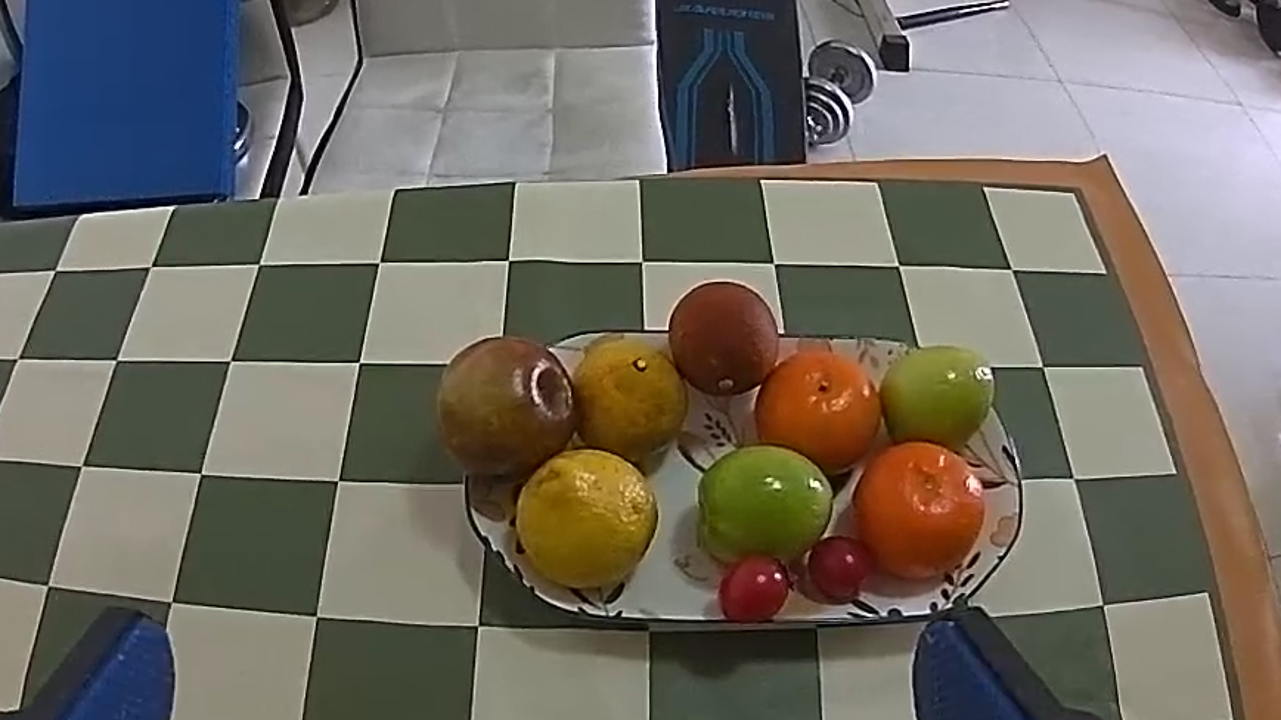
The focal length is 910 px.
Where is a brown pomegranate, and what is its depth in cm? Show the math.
Location: (505, 406)
Opposite edges: (506, 337), (506, 478)
Size in pixels = 478 - 337 = 141 px
Real size ~ 6.3 cm
Distance from the camera = focal length * real size / size in pixels = 910 * 6.3 / 141 = 40.7 cm
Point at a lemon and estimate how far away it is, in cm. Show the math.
Location: (586, 517)
Opposite edges: (561, 589), (606, 453)
Size in pixels = sqrt((606 - 561)**2 + (589 - 453)**2) = 143 px
Real size ~ 6.2 cm
Distance from the camera = focal length * real size / size in pixels = 910 * 6.2 / 143 = 39.5 cm
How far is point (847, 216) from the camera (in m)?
0.548
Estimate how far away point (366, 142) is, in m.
1.063
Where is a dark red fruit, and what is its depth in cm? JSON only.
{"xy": [723, 337], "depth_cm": 41.5}
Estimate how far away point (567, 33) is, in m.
1.135
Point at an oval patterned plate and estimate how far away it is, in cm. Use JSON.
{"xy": [1004, 514], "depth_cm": 39.6}
